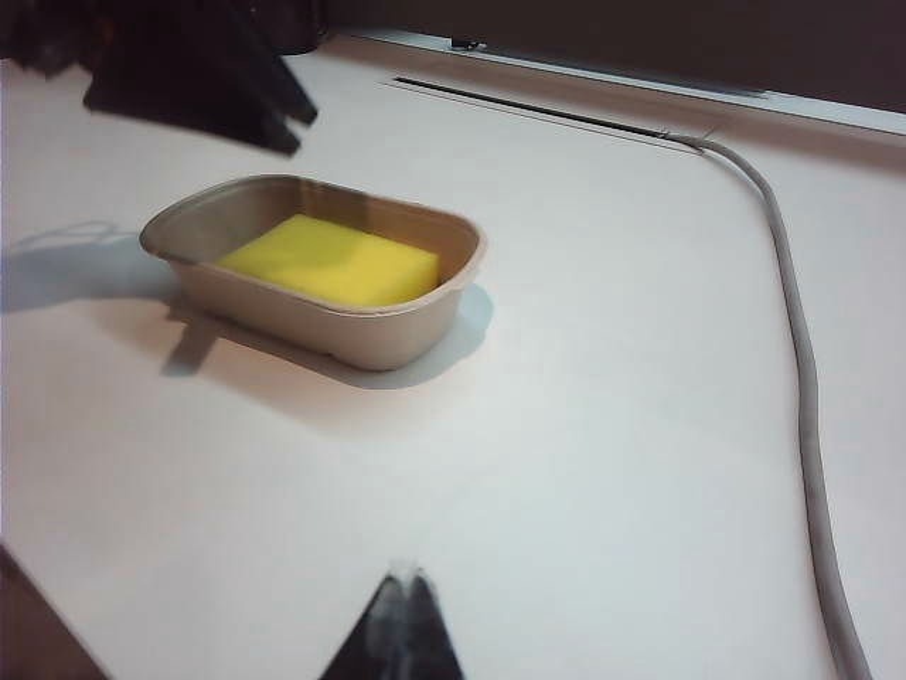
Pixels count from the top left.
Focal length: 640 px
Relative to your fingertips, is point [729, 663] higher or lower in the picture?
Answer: lower
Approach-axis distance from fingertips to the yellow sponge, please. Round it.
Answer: 0.27 meters
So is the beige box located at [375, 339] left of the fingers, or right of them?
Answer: left
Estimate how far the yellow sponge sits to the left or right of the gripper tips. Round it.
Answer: 0.08 meters left
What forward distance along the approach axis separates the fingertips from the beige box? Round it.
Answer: 0.19 meters
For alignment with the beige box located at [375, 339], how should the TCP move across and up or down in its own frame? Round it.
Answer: 0.04 meters left / 0.08 meters down
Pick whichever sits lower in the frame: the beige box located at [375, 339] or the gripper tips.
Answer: the gripper tips
